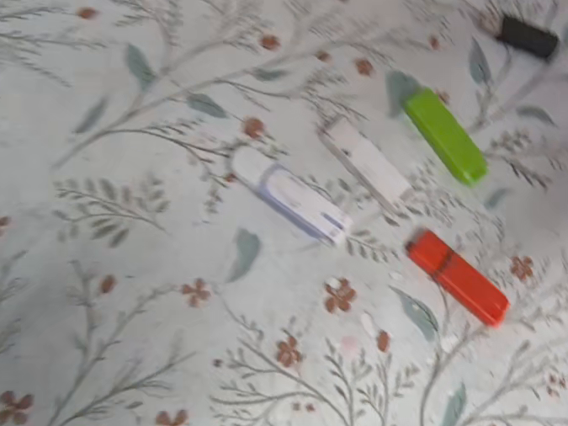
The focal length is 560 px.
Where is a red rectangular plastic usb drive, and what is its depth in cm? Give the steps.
Pixel: (456, 278)
Edge pixels: (413, 238), (504, 317)
Apparent span = √((504 - 413)² + (317 - 238)²) = 121 px
Real span ≈ 5.9 cm
Depth = focal length · real span / apparent span = 560 · 5.9 / 121 = 27.3 cm
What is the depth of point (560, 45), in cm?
38.1
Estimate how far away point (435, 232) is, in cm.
30.0
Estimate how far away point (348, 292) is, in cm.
27.1
